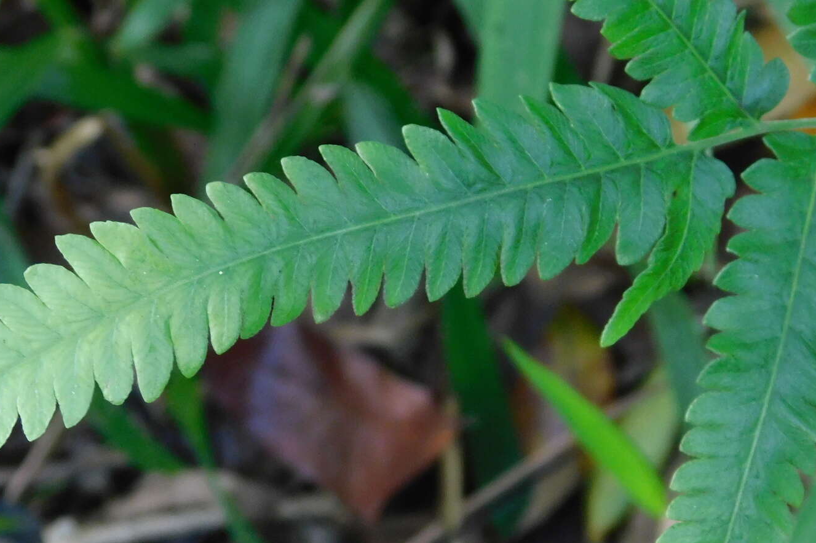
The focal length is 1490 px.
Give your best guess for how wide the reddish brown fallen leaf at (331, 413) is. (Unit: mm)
26 millimetres
